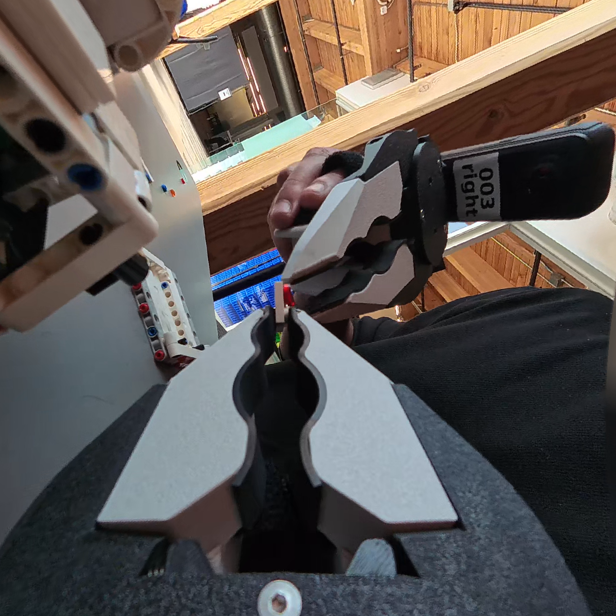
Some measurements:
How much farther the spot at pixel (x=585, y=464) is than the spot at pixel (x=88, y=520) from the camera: 7.1 inches.
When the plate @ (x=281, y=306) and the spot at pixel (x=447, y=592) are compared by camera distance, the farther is the plate @ (x=281, y=306).
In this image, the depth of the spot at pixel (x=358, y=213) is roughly 6.9 inches.
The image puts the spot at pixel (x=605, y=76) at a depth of 37.6 inches.
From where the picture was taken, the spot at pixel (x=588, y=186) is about 7.8 inches away.
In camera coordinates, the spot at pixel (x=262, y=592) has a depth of 1.8 inches.
